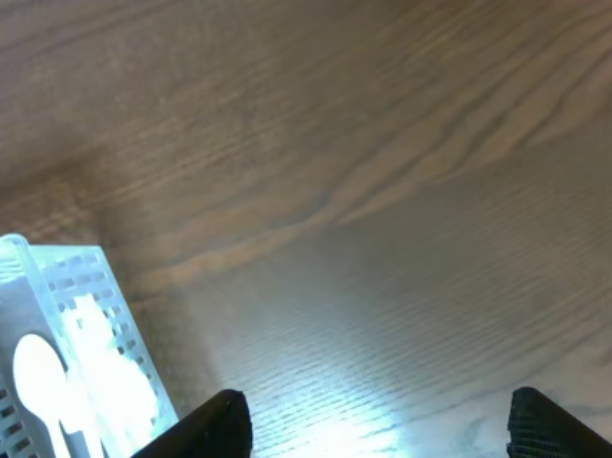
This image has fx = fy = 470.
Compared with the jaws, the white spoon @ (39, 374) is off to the left.
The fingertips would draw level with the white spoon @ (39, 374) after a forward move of 20.6 centimetres.
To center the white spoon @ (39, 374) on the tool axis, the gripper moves 25.3 centimetres left and 15.6 centimetres down.
